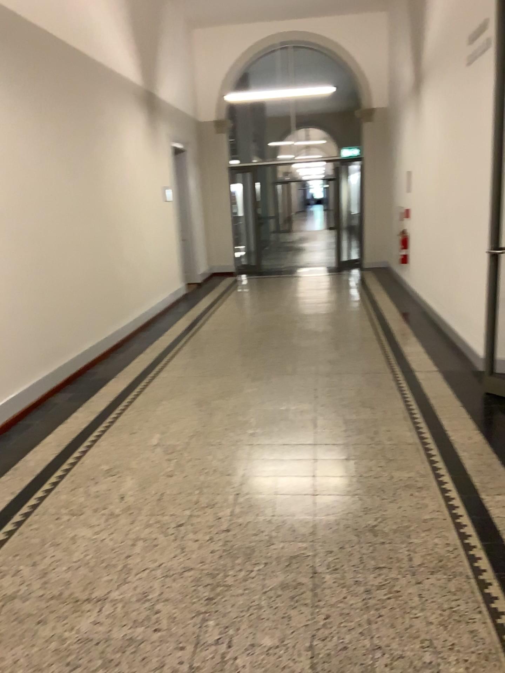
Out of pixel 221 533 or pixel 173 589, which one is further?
pixel 221 533

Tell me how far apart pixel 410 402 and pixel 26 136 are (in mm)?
3521

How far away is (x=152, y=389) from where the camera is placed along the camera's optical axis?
468 centimetres

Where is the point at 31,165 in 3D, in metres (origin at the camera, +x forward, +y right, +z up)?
(4.45, -1.75, 1.33)

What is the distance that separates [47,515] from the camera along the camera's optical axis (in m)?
2.84

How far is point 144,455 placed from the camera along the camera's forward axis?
3.47 metres

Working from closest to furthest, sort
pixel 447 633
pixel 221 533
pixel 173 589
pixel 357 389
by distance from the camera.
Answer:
pixel 447 633
pixel 173 589
pixel 221 533
pixel 357 389

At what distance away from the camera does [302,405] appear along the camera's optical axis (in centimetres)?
414

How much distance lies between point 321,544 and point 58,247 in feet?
11.7

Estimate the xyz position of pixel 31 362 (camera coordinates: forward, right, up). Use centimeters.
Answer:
(443, -174, -22)

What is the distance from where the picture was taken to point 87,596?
223cm

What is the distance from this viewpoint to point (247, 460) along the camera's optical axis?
332cm

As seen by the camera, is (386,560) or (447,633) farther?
(386,560)

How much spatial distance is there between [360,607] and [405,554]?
0.37 m

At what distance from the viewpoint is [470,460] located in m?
3.16

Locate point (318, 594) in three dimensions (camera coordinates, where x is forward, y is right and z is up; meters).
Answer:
(2.17, 0.25, -1.00)

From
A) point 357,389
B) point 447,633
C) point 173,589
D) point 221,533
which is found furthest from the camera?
point 357,389

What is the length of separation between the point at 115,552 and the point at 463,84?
448cm

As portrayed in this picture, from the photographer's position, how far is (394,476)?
3.03 m

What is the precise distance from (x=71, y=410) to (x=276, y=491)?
6.65 ft

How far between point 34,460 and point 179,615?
69.0 inches

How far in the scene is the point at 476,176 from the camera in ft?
14.6
